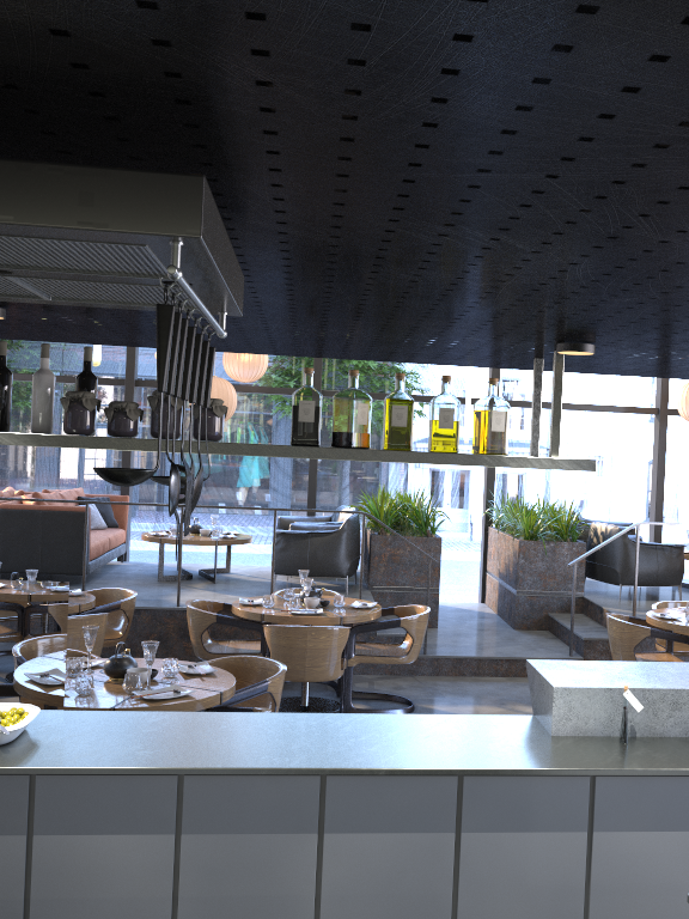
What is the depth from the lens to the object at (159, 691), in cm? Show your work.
Edge pixels: (132, 694), (193, 690)
True size parallel to the image plane ~ 27.9 cm
Size in the image = sqrt((193 - 132)**2 + (694 - 690)**2) = 61 px
Focal length ~ 1060 px
Distance from the camera = focal length * true size / size in the image = 1060 * 27.9 / 61 = 484.8 cm
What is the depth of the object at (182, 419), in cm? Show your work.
Edge pixels: (201, 338), (195, 485)
True size parallel to the image plane ~ 26.5 cm
Size in the image = sqrt((201 - 195)**2 + (485 - 338)**2) = 147 px
Distance from the camera = focal length * true size / size in the image = 1060 * 26.5 / 147 = 191.1 cm
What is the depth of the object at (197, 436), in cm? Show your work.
Edge pixels: (205, 333), (189, 523)
True size parallel to the image plane ~ 32.2 cm
Size in the image = sqrt((205 - 189)**2 + (523 - 333)**2) = 191 px
Distance from the camera = focal length * true size / size in the image = 1060 * 32.2 / 191 = 178.7 cm
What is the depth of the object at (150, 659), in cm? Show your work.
Edge pixels: (158, 641), (150, 681)
True size parallel to the image plane ~ 19.4 cm
Size in the image = sqrt((158 - 150)**2 + (681 - 641)**2) = 41 px
Distance from the camera = focal length * true size / size in the image = 1060 * 19.4 / 41 = 501.6 cm
